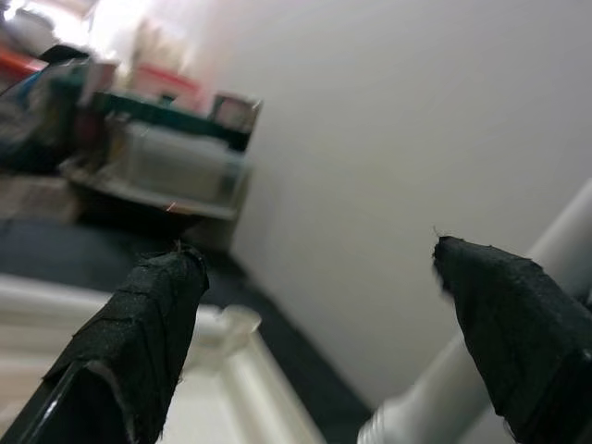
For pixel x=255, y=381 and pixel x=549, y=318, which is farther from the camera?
Pixel x=255, y=381.
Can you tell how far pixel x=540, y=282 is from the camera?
Approximately 7.3 cm.
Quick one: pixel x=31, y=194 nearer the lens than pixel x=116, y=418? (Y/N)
N.
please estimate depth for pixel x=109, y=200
Approximately 81.7 cm.
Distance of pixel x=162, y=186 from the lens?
Approximately 84.1 cm.
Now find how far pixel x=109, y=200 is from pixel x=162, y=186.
Approximately 11.5 cm.
